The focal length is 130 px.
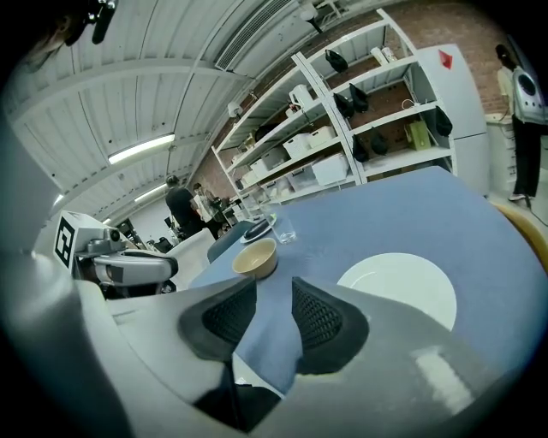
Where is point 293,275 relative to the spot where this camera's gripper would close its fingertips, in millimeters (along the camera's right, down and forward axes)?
(45, 65, 132)

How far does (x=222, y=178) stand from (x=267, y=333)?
382.9 cm

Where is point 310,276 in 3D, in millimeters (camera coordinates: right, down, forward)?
(65, 111, 215)

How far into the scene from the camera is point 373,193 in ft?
1.120

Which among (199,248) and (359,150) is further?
(359,150)

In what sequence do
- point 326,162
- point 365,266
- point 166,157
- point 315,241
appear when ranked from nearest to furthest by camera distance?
point 365,266, point 315,241, point 326,162, point 166,157

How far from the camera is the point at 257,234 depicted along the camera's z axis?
19.12 inches

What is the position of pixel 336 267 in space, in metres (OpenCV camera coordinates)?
(0.109, 0.091, 0.203)

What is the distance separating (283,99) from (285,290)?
6.797 ft

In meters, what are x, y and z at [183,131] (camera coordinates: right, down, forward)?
(-2.054, -1.904, 2.308)

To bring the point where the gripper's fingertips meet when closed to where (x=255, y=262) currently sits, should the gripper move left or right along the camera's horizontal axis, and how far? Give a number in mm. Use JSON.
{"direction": "left", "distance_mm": 41}

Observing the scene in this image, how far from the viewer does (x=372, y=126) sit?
833 millimetres

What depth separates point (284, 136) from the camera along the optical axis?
6.050 ft

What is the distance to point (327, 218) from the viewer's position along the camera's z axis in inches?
14.36

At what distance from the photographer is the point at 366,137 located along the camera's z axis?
49.25 inches

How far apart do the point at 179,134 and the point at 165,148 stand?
0.486 meters

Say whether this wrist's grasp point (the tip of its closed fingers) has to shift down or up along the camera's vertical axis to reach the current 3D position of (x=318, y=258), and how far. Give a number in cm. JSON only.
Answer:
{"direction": "down", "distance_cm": 3.5}

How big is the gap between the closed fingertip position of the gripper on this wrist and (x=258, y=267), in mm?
150

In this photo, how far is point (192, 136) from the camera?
266.7cm

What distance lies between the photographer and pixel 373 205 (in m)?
0.293

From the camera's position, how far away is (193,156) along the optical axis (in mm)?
3761

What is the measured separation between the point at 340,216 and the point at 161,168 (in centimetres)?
491.7

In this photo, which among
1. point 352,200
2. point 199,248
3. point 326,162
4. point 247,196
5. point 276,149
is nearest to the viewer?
point 352,200

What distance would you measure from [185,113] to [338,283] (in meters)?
3.171

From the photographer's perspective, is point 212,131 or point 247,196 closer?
point 247,196

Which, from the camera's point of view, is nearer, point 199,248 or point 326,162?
point 199,248

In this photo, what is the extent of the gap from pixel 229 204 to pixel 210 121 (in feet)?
6.999
